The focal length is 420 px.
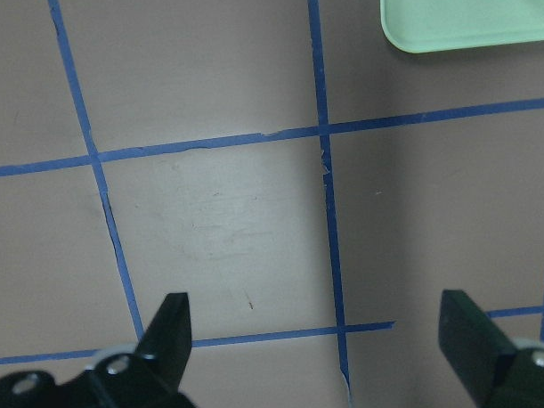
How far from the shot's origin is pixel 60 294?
1.588 feet

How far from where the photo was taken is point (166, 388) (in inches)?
3.42

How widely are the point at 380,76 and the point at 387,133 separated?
0.056 m

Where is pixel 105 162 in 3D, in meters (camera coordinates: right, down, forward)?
(-0.171, -0.043, 0.432)

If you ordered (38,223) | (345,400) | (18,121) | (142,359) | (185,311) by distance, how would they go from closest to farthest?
(142,359), (185,311), (18,121), (38,223), (345,400)

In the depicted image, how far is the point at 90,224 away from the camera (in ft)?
1.490

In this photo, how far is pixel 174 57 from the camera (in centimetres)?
39.7

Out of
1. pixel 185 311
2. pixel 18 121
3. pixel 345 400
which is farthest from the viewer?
pixel 345 400

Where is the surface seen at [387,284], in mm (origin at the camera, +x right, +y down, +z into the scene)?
(130, 90, 465)

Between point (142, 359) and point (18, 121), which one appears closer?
point (142, 359)

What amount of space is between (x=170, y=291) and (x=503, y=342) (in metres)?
0.413

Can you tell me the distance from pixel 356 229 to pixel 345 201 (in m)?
0.034

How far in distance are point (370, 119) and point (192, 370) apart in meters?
0.360

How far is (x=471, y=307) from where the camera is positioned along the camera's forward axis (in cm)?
12.6

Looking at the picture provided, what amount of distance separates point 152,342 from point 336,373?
0.443 metres

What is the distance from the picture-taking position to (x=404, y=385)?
50.8 centimetres

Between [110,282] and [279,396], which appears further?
[279,396]

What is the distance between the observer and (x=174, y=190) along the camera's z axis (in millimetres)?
438

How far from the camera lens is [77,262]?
47.0 cm

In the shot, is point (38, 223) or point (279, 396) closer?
point (38, 223)

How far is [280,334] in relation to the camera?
49.0 cm

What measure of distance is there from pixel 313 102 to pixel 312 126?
0.022 meters

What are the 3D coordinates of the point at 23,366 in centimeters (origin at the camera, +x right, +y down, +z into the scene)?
(-30.5, 20.0, 52.0)
